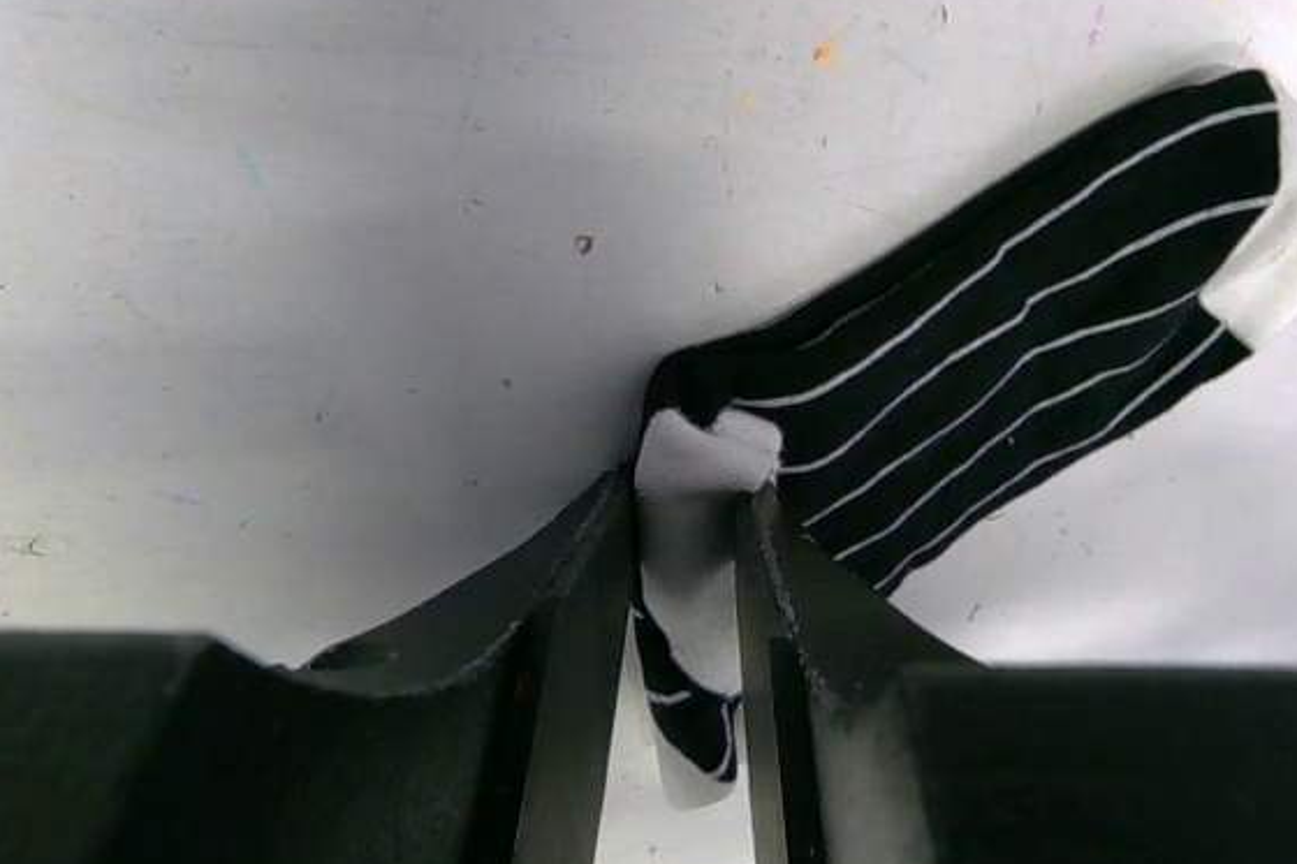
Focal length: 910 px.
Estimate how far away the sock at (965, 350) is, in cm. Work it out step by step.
Actual size ≈ 15.5 cm
Endpoints: (635, 624), (1277, 92)
Apparent size = √((1277 − 635)² + (624 − 92)²) = 834 px
Depth = focal length × actual size ÷ apparent size = 910 × 15.5 ÷ 834 = 16.9 cm
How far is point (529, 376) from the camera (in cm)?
13.1
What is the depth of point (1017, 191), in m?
0.163
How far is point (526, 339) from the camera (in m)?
0.127
